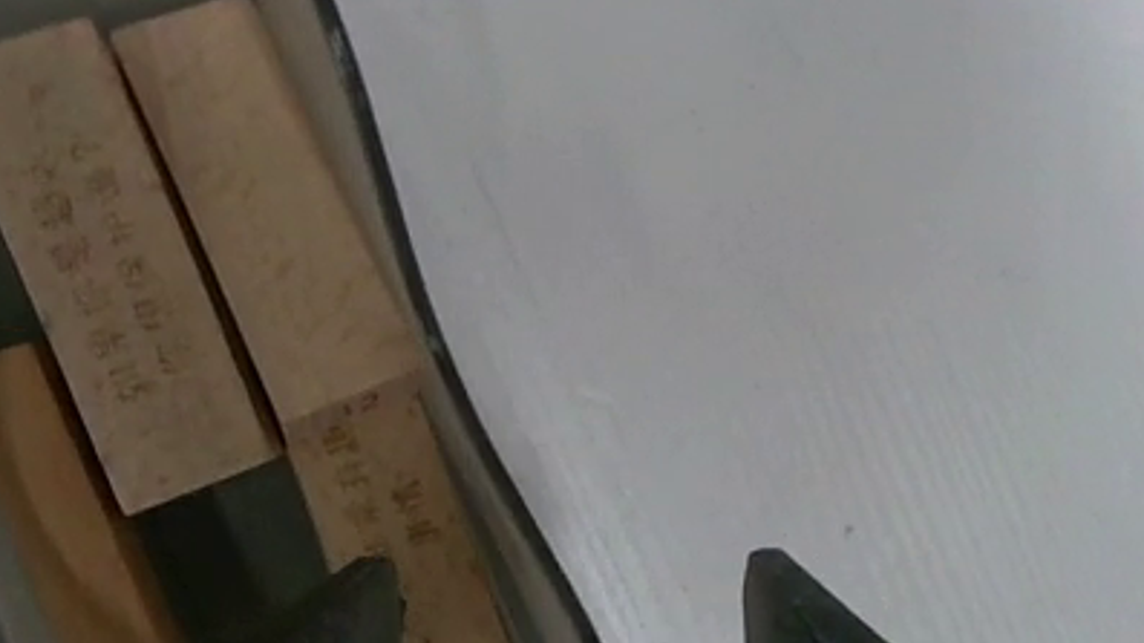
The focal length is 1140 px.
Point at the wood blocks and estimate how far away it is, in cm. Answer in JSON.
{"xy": [87, 266], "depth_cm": 17.5}
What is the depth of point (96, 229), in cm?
17.6
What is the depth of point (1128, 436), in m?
0.263
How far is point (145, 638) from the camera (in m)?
0.180
